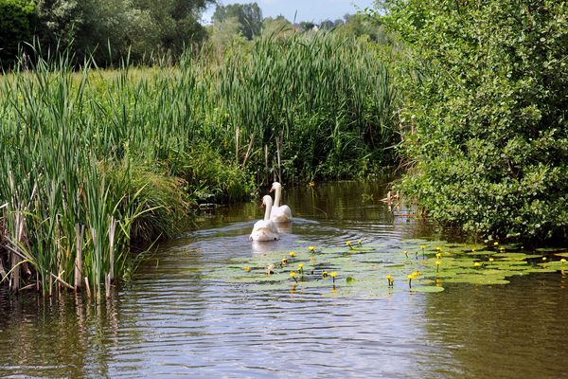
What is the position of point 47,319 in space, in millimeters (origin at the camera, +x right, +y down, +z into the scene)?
(-2020, 1113, 13856)

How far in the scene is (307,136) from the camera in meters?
30.2

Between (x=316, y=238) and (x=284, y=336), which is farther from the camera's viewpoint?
(x=316, y=238)

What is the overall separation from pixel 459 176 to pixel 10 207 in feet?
18.9

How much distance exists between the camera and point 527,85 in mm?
17374

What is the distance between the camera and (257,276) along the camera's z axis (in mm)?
16258

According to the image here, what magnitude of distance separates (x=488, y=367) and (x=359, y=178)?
66.0ft

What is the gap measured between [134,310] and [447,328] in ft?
9.79

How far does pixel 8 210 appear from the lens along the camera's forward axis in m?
15.0

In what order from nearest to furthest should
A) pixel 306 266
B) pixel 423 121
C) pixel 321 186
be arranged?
pixel 306 266
pixel 423 121
pixel 321 186

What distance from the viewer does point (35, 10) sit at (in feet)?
181

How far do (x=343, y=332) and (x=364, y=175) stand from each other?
1928 centimetres

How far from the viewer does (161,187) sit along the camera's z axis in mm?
20778

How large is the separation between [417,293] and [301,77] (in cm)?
1541

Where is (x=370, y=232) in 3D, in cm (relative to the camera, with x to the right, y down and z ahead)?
(111, 55, 2072)

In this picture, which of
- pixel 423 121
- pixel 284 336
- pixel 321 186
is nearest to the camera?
pixel 284 336

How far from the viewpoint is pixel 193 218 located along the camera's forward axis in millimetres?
23716

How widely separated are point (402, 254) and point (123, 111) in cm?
515

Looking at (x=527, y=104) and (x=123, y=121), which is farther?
(x=123, y=121)

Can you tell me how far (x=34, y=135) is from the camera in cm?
1531

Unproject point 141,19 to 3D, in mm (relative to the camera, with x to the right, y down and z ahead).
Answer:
(-5734, -6838, 65200)

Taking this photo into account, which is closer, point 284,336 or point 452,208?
point 284,336

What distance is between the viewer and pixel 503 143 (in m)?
18.3
